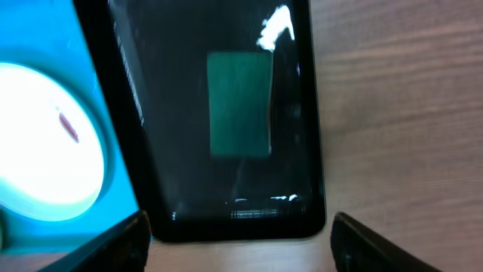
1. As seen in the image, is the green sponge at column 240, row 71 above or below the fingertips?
above
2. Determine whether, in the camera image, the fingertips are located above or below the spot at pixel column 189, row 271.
above
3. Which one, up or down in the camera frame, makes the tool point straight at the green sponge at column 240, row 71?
up
